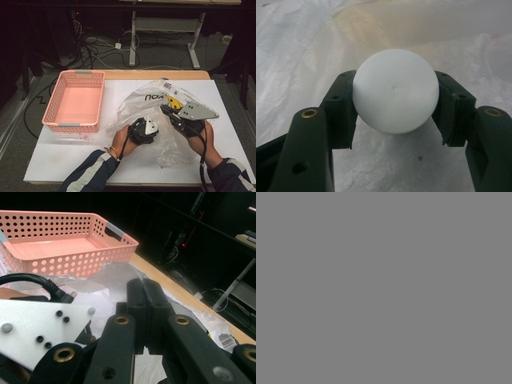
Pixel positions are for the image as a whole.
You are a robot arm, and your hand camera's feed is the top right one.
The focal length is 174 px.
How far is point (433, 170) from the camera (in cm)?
11.2
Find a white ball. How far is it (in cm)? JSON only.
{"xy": [395, 91], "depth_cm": 8.2}
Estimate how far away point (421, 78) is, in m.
0.085
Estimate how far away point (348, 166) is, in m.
0.128
